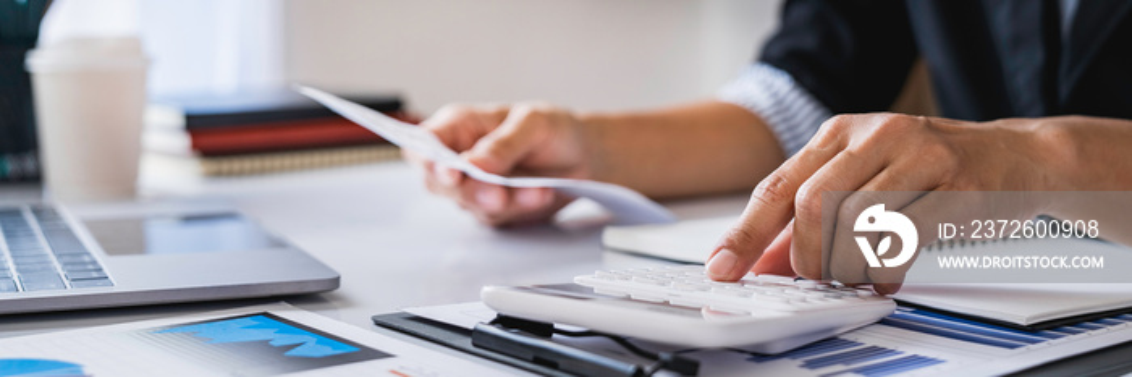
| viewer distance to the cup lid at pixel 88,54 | 46.7 inches |
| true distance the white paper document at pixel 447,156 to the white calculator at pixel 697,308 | 12.3 inches |
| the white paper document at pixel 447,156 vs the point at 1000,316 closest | The point at 1000,316 |
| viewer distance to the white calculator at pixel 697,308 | 30.0 inches |
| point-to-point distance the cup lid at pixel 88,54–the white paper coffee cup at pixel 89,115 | 1.6 inches |
